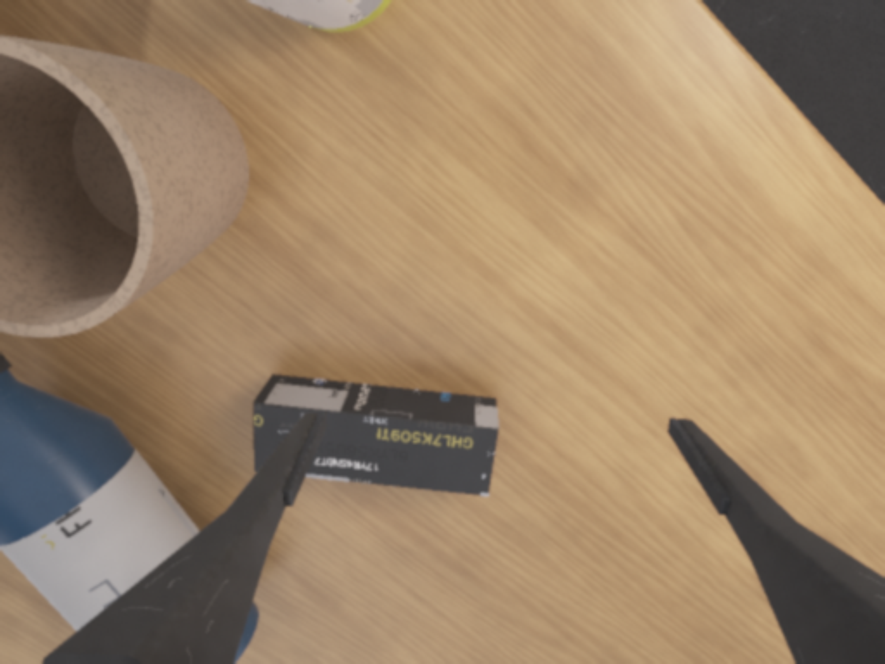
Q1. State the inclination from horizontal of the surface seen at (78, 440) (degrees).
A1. 78

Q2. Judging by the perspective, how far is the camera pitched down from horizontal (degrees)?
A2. 68

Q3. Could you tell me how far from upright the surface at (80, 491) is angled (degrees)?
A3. 38

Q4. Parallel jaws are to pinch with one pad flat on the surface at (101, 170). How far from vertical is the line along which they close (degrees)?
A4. 0

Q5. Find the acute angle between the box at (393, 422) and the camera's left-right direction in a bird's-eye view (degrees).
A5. 6

